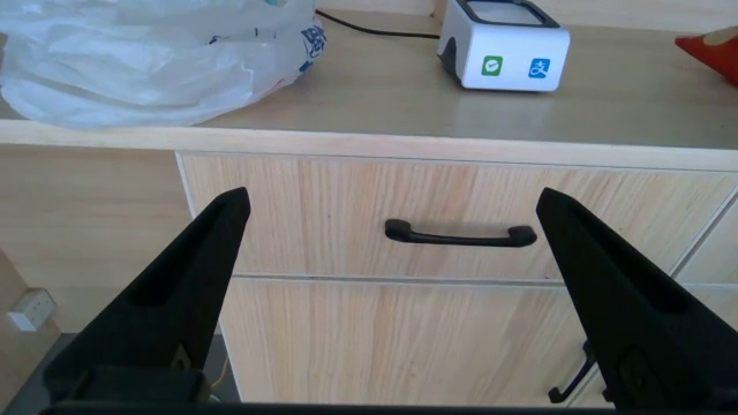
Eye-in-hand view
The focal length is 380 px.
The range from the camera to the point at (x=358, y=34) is 46.2 cm.
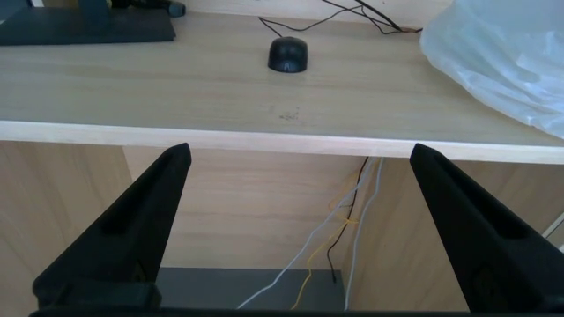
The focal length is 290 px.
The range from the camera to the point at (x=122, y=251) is 7.5 cm.
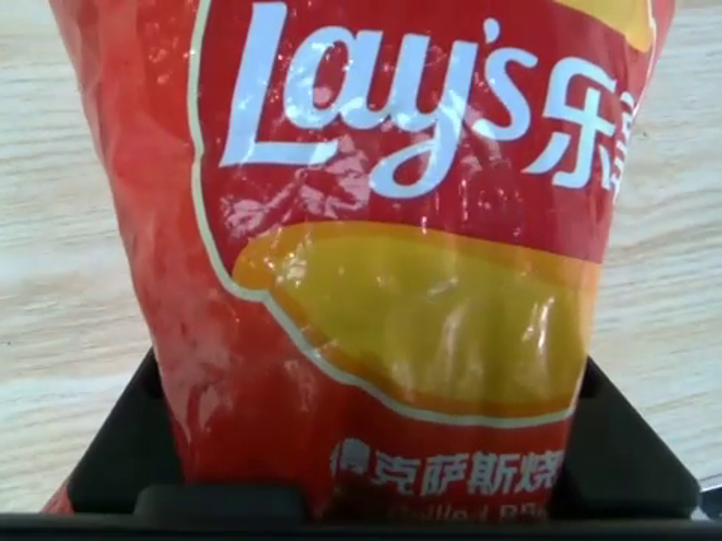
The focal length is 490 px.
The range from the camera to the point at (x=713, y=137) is 27.0 cm.
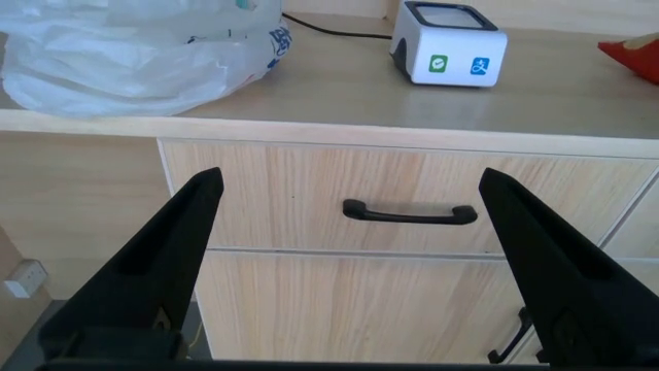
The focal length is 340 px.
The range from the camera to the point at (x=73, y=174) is 79.7 cm.
